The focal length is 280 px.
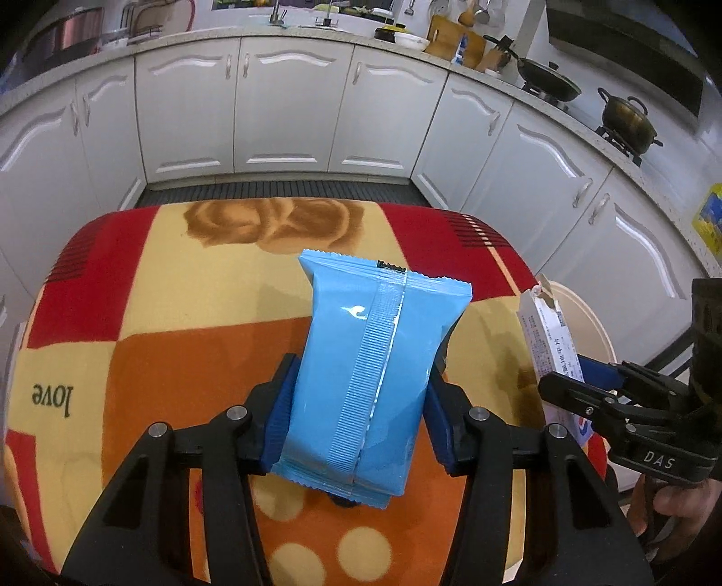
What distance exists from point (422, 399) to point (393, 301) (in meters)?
0.040

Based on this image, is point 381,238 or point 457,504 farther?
point 381,238

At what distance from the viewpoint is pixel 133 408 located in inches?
5.01

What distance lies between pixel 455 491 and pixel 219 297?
0.219 metres

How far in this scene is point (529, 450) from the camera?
0.197 feet

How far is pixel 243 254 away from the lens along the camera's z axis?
8.96 inches

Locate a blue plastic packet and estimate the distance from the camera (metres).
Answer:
[375, 361], 0.099 metres

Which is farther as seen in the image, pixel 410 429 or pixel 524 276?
pixel 524 276

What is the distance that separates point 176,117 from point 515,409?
135.6cm

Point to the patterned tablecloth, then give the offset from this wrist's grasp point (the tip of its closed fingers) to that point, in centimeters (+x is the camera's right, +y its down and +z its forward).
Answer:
[172,316], offset (-13.9, -1.9, 4.6)

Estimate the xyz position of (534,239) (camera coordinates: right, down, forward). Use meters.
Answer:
(0.573, -0.182, 0.758)

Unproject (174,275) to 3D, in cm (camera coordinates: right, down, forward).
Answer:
(-15.5, -1.7, 19.9)

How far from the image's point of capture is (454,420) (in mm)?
74

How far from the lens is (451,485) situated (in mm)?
143

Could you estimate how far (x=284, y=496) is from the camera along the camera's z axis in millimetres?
123

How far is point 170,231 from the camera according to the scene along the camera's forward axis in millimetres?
227

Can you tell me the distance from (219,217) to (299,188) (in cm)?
106.7

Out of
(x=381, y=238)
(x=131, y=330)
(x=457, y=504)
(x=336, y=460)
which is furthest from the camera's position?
(x=381, y=238)

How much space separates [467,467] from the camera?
62 mm
